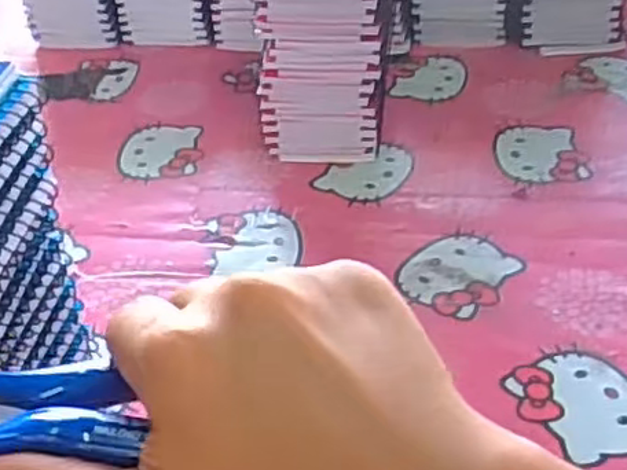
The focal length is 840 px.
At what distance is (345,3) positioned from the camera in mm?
625

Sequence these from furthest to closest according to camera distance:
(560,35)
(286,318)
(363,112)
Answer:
1. (560,35)
2. (363,112)
3. (286,318)

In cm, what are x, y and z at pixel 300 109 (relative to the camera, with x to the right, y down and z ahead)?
(-1.1, -10.3, 68.7)

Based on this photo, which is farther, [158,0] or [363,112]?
[158,0]

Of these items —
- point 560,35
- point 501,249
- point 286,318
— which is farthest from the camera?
point 560,35

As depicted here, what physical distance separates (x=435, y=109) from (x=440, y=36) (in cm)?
11.7

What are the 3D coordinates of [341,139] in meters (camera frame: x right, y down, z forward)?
(0.023, -0.080, 0.701)

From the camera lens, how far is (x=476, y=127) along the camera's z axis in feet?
2.433

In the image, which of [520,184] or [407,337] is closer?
[407,337]

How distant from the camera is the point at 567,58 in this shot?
830mm

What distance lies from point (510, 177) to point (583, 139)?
8.4 centimetres

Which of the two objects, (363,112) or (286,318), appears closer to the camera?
(286,318)

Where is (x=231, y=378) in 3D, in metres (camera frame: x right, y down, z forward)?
(-0.018, 0.031, 0.184)

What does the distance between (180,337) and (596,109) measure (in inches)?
25.29

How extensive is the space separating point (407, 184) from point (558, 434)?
0.832ft

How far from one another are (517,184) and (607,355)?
0.181m

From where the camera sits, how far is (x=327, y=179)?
0.696 meters

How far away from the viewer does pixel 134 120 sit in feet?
2.568

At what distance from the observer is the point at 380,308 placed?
0.215 meters

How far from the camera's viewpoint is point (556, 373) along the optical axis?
52.9 centimetres

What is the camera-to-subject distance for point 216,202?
2.242 feet

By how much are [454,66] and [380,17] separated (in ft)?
0.664

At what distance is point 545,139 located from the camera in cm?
72.0
